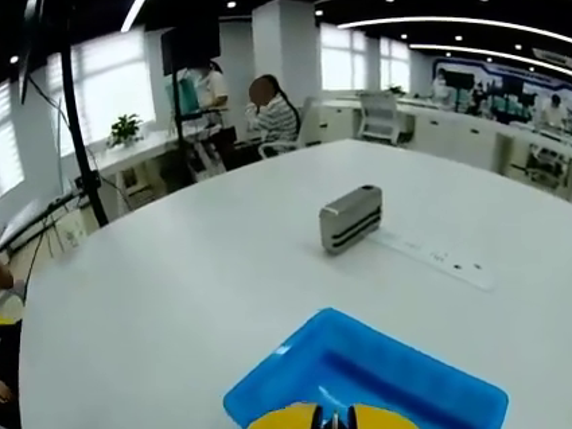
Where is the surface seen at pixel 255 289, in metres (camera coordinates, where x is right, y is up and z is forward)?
(-0.039, -0.090, 0.336)

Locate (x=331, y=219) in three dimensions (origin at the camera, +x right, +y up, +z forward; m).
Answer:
(0.058, -0.007, 0.357)

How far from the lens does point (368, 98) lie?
266.2 cm

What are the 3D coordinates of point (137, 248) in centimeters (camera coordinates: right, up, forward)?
(-27.8, -5.0, 47.8)

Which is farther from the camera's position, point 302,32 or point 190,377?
point 302,32

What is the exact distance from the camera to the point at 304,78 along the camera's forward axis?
13.381 ft

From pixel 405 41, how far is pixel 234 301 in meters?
7.568

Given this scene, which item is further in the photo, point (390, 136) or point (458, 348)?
point (390, 136)

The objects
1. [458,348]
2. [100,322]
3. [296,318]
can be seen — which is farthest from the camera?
[100,322]

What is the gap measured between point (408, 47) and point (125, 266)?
25.478 ft

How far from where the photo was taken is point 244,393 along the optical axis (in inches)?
6.43

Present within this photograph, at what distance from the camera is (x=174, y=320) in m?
0.302

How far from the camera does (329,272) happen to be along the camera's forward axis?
0.350m

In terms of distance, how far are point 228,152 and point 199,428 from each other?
255.3 centimetres

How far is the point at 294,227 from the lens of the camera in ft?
1.525

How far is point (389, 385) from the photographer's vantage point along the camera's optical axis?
190 millimetres

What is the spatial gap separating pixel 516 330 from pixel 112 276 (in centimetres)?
57.7

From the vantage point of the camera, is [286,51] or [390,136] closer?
[390,136]

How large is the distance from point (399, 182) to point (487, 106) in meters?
5.339

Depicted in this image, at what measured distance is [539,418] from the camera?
0.119 metres

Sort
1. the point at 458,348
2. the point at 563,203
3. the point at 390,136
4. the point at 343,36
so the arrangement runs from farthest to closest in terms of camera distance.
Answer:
the point at 343,36
the point at 390,136
the point at 563,203
the point at 458,348

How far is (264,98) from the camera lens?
211.5cm

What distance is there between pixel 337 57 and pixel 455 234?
590.0 centimetres
